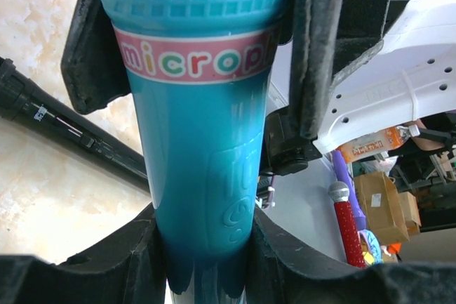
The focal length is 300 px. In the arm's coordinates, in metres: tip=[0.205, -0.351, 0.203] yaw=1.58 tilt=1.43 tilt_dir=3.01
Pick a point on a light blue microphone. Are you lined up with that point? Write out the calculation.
Light blue microphone: pixel (203, 152)
Spot straight below the gripper: (56, 260)
Error right in the image ≈ -0.054 m (measured parallel to the ground, though from here the point appears right of the landing spot)
Error up in the image ≈ -0.017 m (measured parallel to the ground, though from here the point appears above the landing spot)
Image right, in the arm's axes = (cos(yaw), sin(yaw)) = (cos(1.58), sin(1.58)) = (-0.009, 1.000)
Image up, in the arm's axes = (-sin(yaw), cos(yaw)) = (-1.000, -0.009)
Move = error right × image right + error up × image up = -0.054 × (-0.009, 1.000) + (-0.017) × (-1.000, -0.009) = (0.017, -0.054) m
Goal = tip + move = (0.205, -0.351) + (0.017, -0.054) = (0.222, -0.405) m
Length of the move = √(0.017² + (-0.054)²) = 0.057 m
Lined up (within 0.02 m)? 0.057 ≥ 0.02, so no
